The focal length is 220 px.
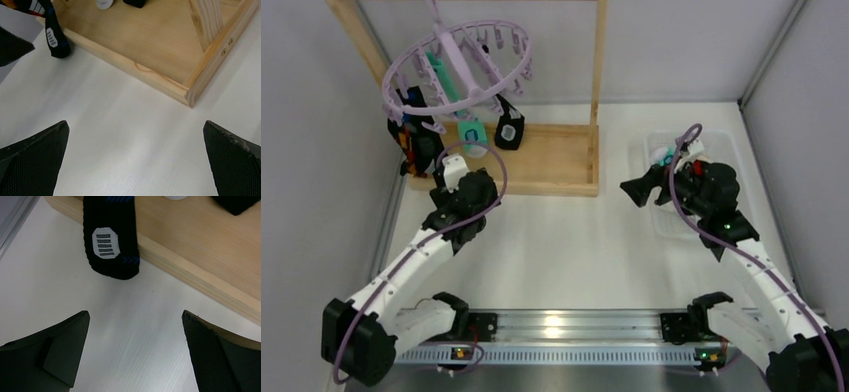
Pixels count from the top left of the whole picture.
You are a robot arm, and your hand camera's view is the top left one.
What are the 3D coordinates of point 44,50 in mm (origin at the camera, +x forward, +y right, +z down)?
(680, -263, -144)

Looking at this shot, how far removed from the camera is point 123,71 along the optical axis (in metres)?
0.488

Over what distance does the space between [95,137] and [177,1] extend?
0.353m

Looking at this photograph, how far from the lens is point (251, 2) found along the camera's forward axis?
355mm

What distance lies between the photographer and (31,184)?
0.101 m

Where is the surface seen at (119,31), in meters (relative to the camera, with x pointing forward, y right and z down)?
(0.547, -0.028, -0.165)

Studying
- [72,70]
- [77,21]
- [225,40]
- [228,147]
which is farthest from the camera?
[77,21]

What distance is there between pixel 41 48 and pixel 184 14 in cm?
45.2

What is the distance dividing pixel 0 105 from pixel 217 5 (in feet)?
2.089

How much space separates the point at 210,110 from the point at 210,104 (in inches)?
0.43

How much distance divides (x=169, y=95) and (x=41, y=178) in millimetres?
313

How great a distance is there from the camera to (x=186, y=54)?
0.424m

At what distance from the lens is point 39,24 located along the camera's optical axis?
79.5 centimetres

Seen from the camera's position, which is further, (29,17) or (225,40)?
(29,17)

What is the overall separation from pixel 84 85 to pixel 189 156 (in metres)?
0.301

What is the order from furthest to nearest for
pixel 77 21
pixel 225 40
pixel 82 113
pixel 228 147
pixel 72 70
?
pixel 77 21 > pixel 72 70 > pixel 82 113 > pixel 225 40 > pixel 228 147

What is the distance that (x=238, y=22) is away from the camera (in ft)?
1.165

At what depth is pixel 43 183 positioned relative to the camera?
0.112 m

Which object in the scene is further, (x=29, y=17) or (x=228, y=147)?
(x=29, y=17)

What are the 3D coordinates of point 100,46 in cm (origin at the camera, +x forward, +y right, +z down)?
(48.0, -6.4, -11.1)

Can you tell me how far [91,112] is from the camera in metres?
0.483

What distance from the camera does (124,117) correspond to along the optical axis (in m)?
0.436
